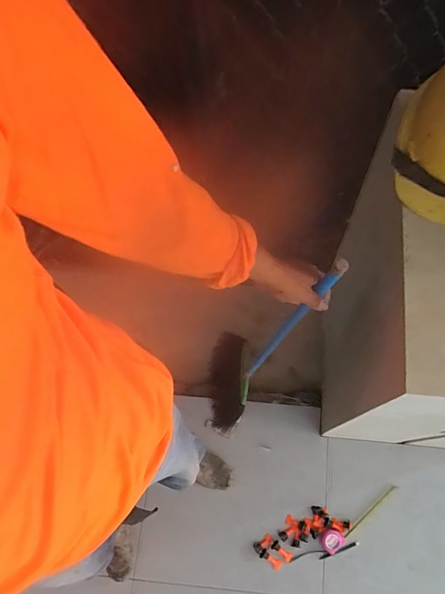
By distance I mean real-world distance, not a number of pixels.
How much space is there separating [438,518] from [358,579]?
34.2cm

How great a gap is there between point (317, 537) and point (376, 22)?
52.42 inches

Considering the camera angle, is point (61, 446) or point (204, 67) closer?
point (61, 446)

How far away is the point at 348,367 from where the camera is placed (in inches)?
47.96

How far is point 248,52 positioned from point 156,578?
142.6 centimetres

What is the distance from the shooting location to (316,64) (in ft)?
2.950

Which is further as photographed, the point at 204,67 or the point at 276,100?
the point at 276,100

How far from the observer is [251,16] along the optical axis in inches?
32.90

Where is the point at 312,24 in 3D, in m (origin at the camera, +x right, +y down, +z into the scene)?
(0.180, -0.518, 0.829)

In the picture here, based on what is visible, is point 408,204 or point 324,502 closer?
point 408,204

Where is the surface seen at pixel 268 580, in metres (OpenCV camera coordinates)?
(0.144, 0.904, 1.070)

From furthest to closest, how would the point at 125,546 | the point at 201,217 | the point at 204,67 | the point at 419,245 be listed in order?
1. the point at 125,546
2. the point at 204,67
3. the point at 419,245
4. the point at 201,217

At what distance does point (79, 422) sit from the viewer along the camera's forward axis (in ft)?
1.039

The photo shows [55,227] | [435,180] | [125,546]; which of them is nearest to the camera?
[55,227]

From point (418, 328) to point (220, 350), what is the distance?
93.1cm

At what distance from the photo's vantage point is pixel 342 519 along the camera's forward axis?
3.745ft

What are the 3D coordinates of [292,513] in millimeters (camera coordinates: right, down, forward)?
(233, 723, 1149)

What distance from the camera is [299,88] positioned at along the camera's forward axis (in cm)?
96.2

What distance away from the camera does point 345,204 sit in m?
1.132

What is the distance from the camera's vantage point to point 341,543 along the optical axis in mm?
1091

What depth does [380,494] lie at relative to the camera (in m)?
1.182

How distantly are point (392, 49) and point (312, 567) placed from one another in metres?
1.375

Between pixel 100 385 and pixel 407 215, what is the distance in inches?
25.46
